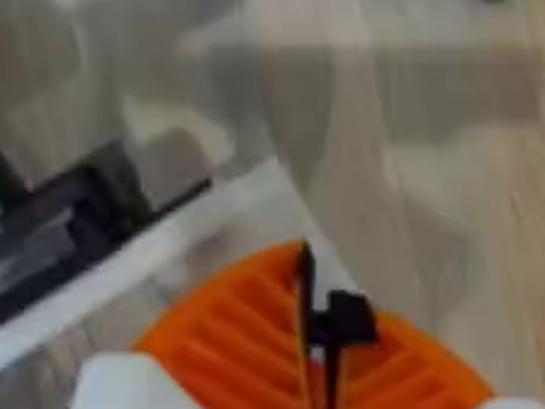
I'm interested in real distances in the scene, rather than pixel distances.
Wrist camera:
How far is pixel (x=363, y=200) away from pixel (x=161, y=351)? 228 mm.
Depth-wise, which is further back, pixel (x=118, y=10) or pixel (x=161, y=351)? Pixel (x=118, y=10).
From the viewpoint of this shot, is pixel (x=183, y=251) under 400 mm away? Yes.
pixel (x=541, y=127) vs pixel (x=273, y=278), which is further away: Pixel (x=541, y=127).
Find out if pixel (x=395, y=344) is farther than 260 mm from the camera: No.
